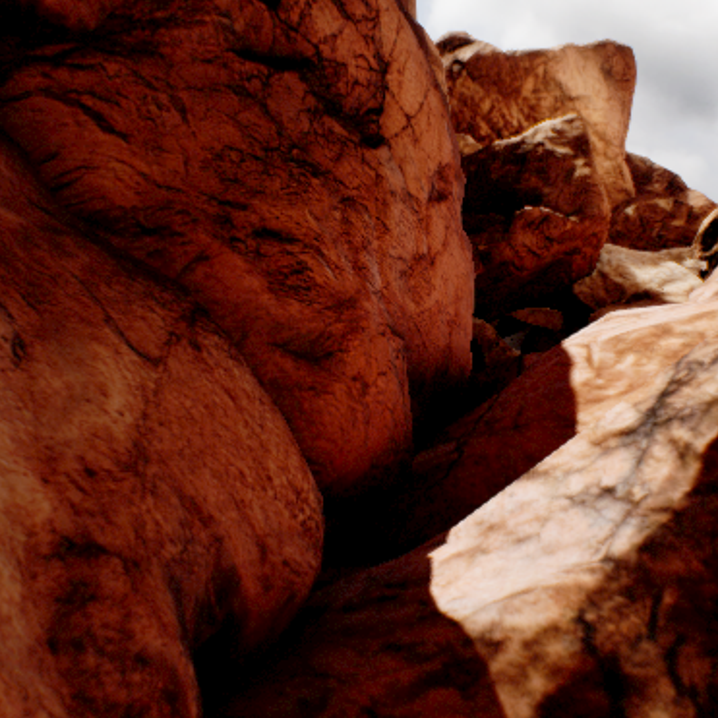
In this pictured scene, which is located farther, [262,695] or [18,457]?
[262,695]

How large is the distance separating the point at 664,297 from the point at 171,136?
31062 mm

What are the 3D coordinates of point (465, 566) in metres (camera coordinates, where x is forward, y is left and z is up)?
(8.78, -1.54, -2.87)

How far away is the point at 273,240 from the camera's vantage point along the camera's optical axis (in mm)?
11720

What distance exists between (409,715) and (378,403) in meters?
6.10

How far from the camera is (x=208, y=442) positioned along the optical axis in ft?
26.5

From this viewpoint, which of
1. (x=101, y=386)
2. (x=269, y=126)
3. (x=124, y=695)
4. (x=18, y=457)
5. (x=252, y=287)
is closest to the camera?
(x=124, y=695)

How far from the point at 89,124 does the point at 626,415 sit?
32.5 feet

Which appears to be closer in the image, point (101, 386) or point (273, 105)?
point (101, 386)

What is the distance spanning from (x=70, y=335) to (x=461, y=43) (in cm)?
5184

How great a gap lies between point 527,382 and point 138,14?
39.2 ft

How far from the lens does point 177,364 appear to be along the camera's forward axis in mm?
8507

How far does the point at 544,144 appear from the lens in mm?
35734

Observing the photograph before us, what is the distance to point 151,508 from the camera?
255 inches

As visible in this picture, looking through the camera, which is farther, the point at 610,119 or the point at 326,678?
the point at 610,119

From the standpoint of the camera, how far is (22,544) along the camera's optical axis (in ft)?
17.0

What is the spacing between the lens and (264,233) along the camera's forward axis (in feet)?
38.4

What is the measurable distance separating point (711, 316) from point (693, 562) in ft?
26.0

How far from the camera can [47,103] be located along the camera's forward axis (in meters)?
10.8

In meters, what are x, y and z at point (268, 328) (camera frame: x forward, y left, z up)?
(10.39, 1.43, 0.55)

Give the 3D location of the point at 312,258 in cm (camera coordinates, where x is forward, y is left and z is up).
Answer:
(1171, 82, 193)

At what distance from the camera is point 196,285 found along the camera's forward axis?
397 inches

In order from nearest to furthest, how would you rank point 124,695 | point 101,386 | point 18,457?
1. point 124,695
2. point 18,457
3. point 101,386
